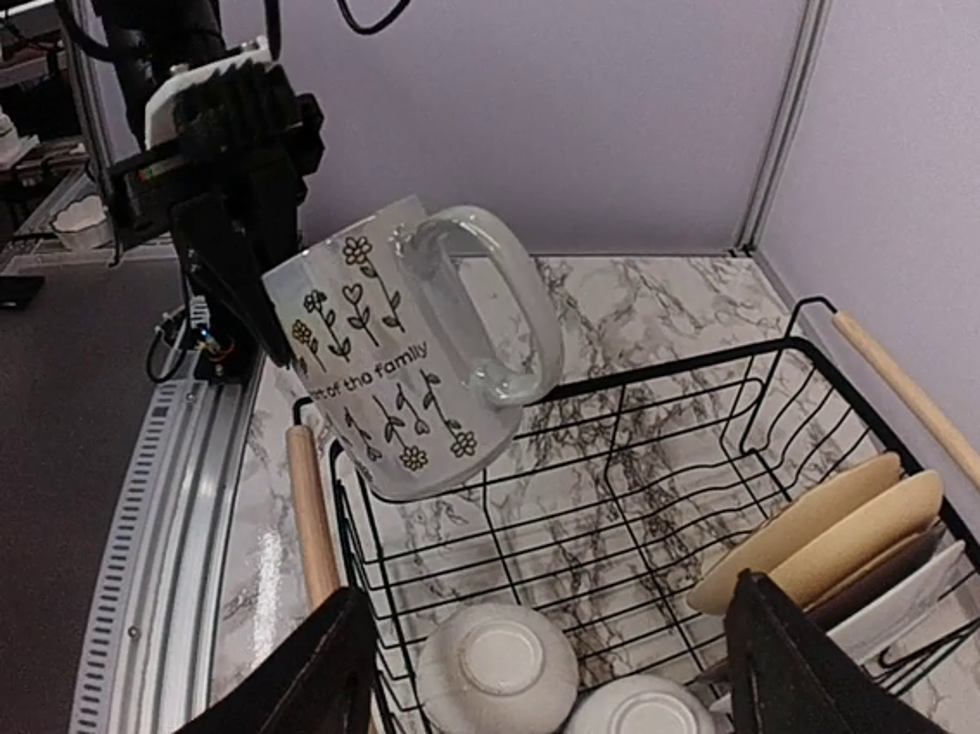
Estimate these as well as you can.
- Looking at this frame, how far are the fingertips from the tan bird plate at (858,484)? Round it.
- 32 cm, roughly.
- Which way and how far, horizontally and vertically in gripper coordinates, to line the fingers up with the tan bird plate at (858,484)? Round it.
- Move 20 cm right and 16 cm down.
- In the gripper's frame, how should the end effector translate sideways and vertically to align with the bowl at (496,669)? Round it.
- You'd move 3 cm left and 27 cm down.
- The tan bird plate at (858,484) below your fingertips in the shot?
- No.
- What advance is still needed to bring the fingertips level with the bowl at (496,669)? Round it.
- 14 cm or so.
